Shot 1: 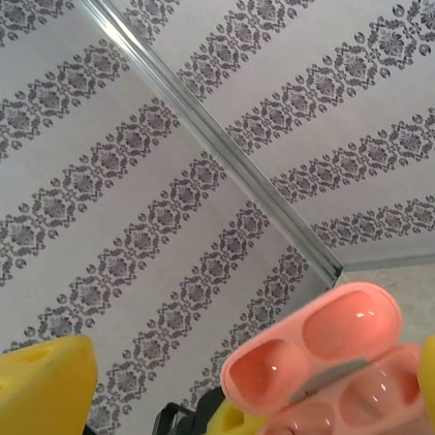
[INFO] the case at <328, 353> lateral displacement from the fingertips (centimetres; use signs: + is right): 2.1
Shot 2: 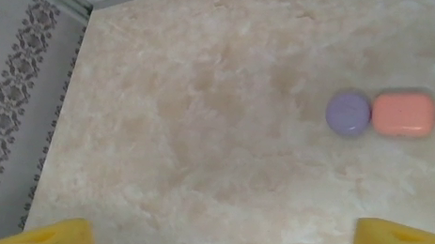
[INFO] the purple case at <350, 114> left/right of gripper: right
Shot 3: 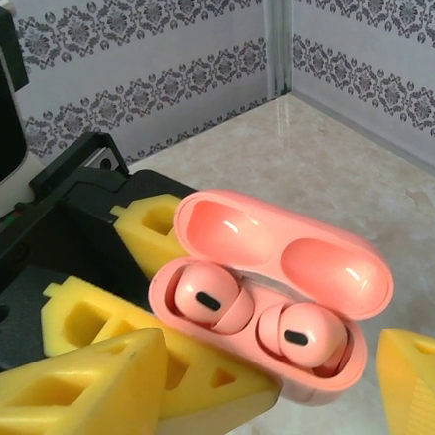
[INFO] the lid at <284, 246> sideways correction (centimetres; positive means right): 0.3
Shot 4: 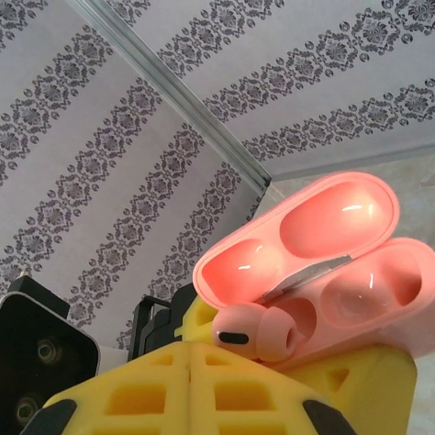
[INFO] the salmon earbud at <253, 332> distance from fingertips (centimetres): 1.8
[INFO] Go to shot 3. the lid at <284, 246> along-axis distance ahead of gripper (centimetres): 1.8
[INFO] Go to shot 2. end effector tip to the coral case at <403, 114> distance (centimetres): 34.0
